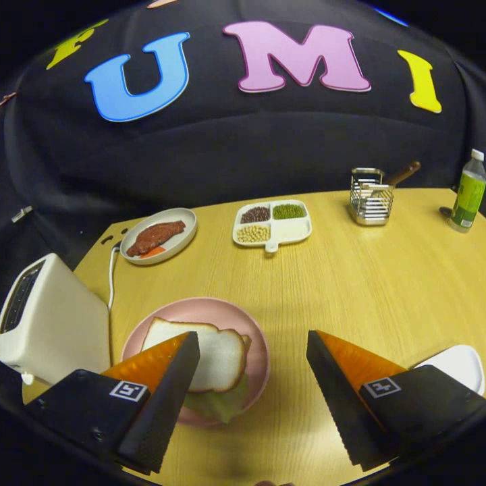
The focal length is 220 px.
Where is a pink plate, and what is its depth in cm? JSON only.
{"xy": [199, 309], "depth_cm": 29.2}
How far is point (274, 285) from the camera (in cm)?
32.8
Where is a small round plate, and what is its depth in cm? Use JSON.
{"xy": [178, 213], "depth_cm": 55.1}
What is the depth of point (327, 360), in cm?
10.5
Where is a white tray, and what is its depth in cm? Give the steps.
Position in the image: (289, 230)
Endpoints: (232, 231), (310, 222)
Apparent size = √((310 - 232)² + (231 - 222)²) = 79 px
True size ≈ 15.8 cm
Depth = focal length · true size / apparent size = 220 · 15.8 / 79 = 44.0 cm
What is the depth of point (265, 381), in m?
0.186
